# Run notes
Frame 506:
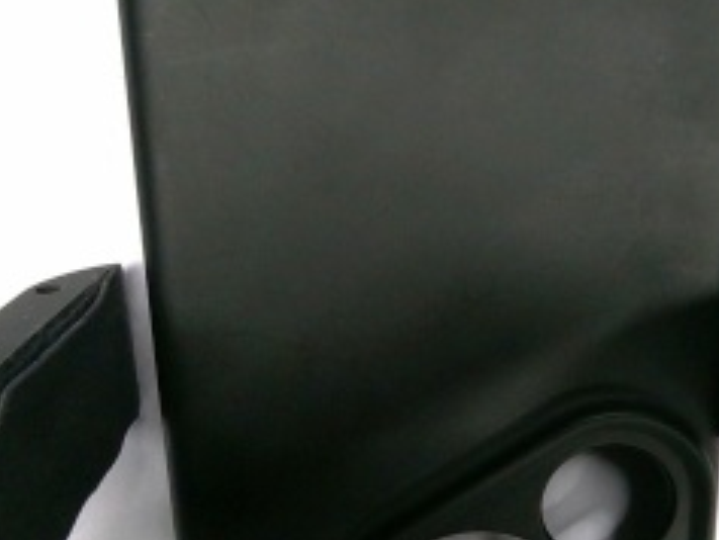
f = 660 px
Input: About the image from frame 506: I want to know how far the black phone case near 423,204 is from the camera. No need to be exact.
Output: 77 mm
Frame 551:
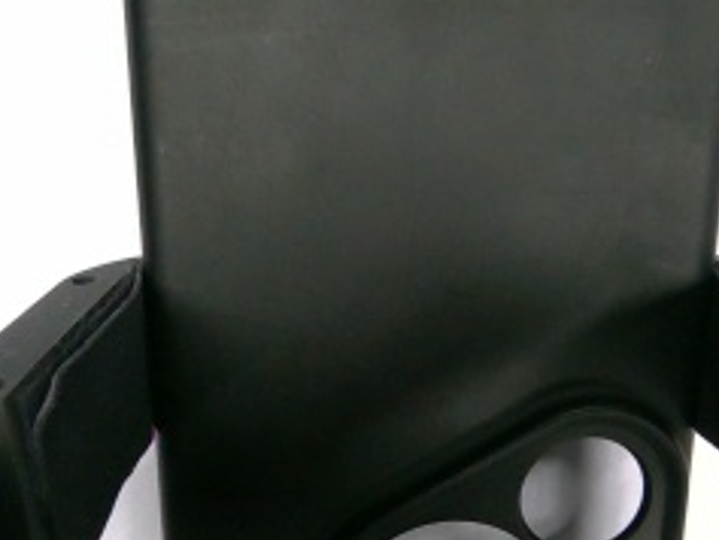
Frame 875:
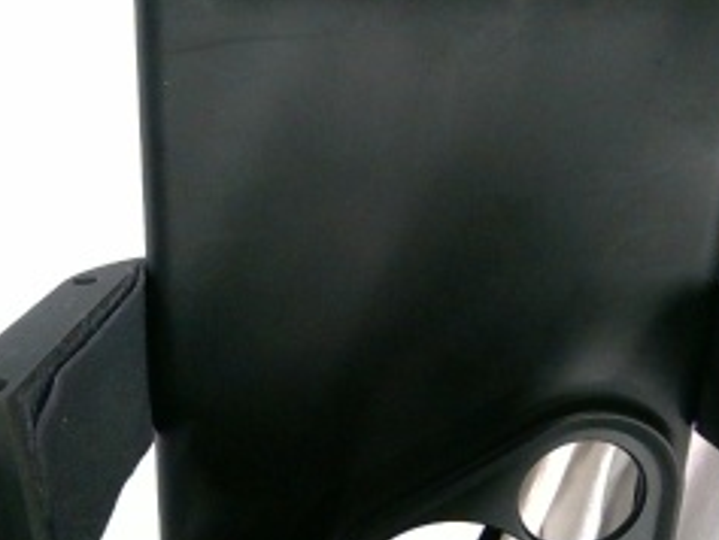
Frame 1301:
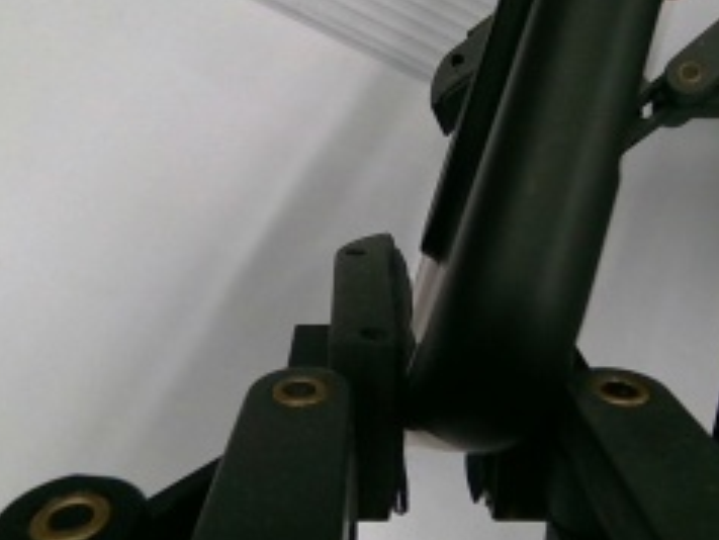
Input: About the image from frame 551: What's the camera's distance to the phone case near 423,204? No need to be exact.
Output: 81 mm
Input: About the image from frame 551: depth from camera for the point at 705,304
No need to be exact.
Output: 85 mm
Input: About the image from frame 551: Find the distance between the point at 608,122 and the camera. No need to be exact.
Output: 80 mm
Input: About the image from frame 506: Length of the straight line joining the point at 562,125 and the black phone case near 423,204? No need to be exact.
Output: 18 mm
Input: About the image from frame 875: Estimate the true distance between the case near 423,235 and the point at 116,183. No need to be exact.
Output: 103 mm
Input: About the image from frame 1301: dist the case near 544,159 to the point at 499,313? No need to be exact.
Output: 18 mm
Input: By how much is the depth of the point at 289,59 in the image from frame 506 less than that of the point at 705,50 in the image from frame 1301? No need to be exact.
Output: 70 mm
